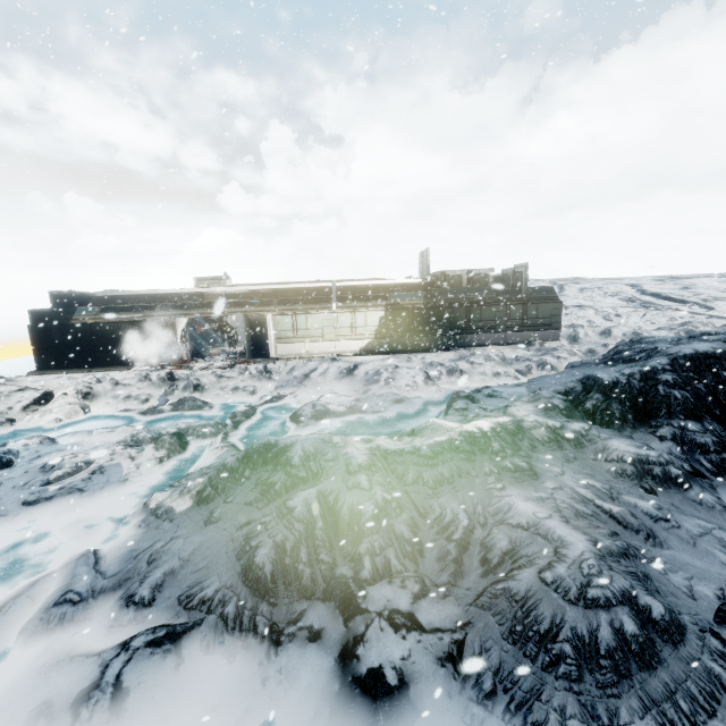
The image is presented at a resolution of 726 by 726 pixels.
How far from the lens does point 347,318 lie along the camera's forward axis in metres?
22.3

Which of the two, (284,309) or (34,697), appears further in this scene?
(284,309)

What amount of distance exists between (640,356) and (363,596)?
17.1 m

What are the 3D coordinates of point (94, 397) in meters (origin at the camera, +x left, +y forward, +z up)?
(12.66, 17.12, -1.63)

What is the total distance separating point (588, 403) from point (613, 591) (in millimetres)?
8229

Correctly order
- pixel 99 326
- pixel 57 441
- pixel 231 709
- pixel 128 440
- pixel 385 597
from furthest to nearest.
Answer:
pixel 99 326 → pixel 57 441 → pixel 128 440 → pixel 385 597 → pixel 231 709

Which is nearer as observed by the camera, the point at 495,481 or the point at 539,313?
the point at 495,481

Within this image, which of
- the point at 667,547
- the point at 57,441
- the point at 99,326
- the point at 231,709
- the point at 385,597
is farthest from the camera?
the point at 99,326

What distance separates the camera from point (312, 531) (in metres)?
6.02

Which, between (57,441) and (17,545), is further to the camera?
(57,441)

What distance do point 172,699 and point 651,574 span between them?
6.80 m

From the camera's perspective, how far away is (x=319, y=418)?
13.9 m

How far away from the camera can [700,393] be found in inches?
413

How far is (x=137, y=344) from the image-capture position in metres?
21.9

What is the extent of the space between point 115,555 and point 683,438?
44.1 feet

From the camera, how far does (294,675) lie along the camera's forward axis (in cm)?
457

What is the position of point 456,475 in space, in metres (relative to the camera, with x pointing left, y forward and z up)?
(-1.87, 7.26, -2.26)

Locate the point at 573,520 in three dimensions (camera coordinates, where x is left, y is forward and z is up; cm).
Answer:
(-364, 627, -272)

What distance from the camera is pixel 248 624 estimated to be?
5.19m

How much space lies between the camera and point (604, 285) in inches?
1759

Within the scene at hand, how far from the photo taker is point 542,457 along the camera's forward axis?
8188mm

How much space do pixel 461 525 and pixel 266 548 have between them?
10.7ft

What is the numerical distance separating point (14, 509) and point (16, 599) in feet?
12.0
